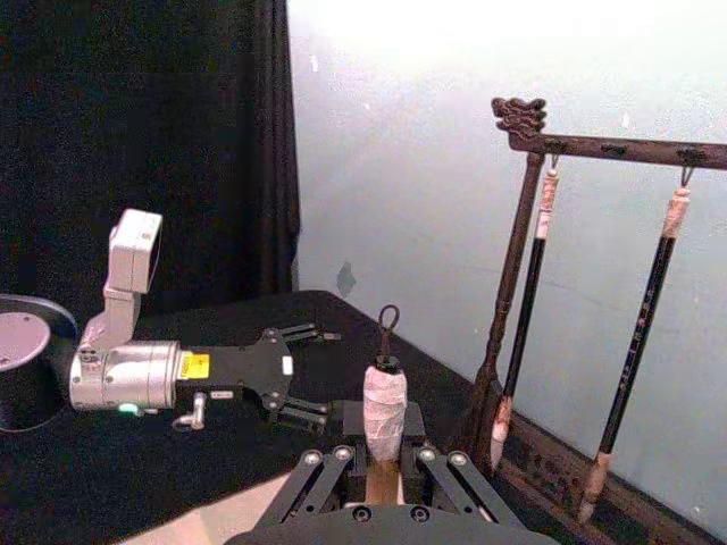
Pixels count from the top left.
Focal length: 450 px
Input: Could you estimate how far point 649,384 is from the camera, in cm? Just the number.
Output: 44.3
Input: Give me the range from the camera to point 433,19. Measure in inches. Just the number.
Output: 23.7
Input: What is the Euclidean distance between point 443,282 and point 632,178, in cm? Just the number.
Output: 29.5
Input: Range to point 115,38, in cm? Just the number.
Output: 76.8
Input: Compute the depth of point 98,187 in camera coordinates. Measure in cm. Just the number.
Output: 81.1
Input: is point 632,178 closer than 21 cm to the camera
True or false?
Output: False
